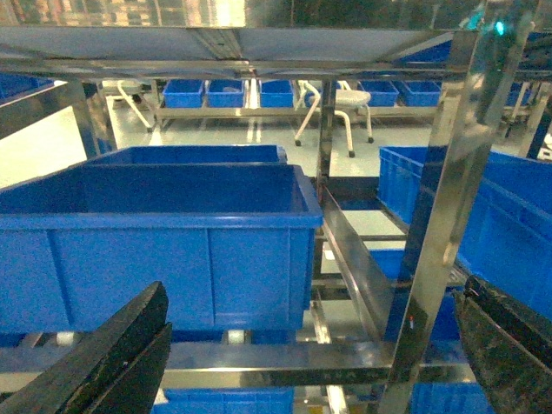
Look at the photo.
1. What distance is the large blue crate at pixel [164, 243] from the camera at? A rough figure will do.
17 inches
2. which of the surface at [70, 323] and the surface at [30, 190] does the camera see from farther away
the surface at [30, 190]
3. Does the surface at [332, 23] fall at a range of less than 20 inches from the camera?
yes
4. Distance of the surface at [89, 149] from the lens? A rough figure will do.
42 inches
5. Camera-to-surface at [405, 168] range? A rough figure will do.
35 inches
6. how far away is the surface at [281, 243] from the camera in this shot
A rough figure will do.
17 inches
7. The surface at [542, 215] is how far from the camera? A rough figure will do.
17 inches
